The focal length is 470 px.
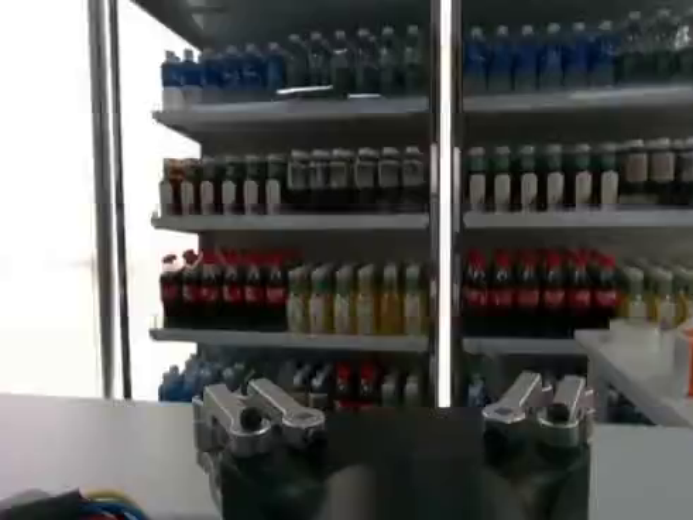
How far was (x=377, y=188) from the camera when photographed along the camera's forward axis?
143.5 cm

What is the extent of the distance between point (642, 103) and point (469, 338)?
822 mm

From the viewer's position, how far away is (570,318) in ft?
4.213

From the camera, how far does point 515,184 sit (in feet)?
4.423

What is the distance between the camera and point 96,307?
2.316 metres

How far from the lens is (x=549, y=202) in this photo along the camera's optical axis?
131.4 centimetres

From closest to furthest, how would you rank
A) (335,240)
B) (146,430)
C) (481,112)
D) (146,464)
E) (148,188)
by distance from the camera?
(146,464), (146,430), (481,112), (335,240), (148,188)

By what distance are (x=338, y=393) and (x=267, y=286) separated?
1.294 ft

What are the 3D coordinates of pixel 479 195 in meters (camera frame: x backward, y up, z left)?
(-1.351, 0.188, -0.390)

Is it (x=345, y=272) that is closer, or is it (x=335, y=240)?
(x=345, y=272)

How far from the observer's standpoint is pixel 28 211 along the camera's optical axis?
2434 millimetres

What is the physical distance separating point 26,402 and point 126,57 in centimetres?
196.3

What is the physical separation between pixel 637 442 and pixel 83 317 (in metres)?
2.487

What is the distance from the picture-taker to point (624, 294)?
1.249m

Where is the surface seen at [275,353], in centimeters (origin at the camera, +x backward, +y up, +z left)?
(-167.1, -33.2, 24.7)

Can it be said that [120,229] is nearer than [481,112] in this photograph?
No

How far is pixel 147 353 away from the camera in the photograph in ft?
7.496

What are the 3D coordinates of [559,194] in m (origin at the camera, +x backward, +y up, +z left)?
(-1.303, 0.188, -0.611)

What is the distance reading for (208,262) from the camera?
5.186 feet

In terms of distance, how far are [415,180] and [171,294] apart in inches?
33.90

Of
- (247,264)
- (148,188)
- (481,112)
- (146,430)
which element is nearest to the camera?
(146,430)

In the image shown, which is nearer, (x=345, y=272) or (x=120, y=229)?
(x=345, y=272)

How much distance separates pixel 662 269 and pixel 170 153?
6.650ft
